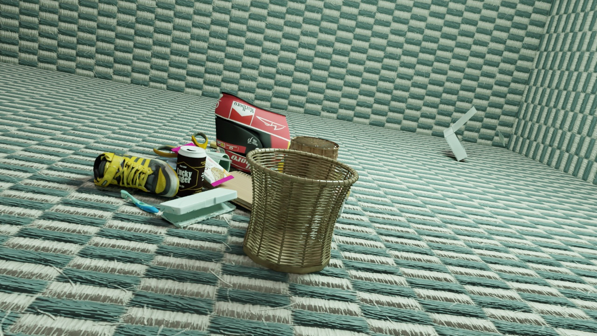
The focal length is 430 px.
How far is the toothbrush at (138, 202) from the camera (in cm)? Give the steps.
Edge pixels: (120, 192), (157, 213)
Actual size across the line of sight ≈ 9.9 cm
Apparent size = sqrt((157 - 120)^2 + (213 - 192)^2) = 43 px
Depth = focal length * actual size / apparent size = 430 * 9.9 / 43 = 99.0 cm
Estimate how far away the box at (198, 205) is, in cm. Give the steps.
Edge pixels: (161, 217), (237, 196)
Actual size across the line of sight ≈ 18.5 cm
Apparent size = sqrt((237 - 161)^2 + (217 - 196)^2) = 79 px
Depth = focal length * actual size / apparent size = 430 * 18.5 / 79 = 100.7 cm
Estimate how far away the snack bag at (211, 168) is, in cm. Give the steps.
Edge pixels: (181, 145), (224, 182)
Actual size across the line of sight ≈ 15.4 cm
Apparent size = sqrt((224 - 181)^2 + (182 - 145)^2) = 57 px
Depth = focal length * actual size / apparent size = 430 * 15.4 / 57 = 116.2 cm
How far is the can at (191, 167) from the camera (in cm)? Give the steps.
Edge pixels: (192, 145), (187, 195)
Actual size across the line of sight ≈ 12.8 cm
Apparent size = sqrt((192 - 187)^2 + (195 - 145)^2) = 50 px
Depth = focal length * actual size / apparent size = 430 * 12.8 / 50 = 110.1 cm
